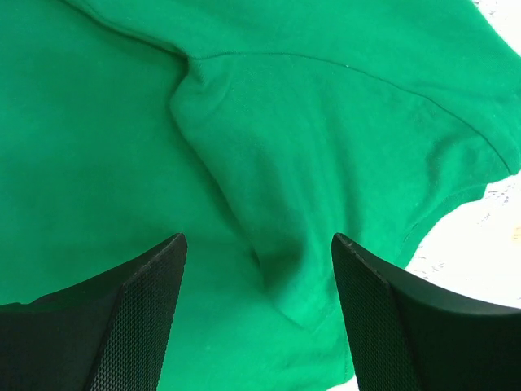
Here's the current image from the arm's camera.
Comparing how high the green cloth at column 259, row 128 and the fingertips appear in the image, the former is higher.
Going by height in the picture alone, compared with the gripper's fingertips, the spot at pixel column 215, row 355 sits lower.
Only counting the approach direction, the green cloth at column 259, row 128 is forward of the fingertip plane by 36 millimeters.
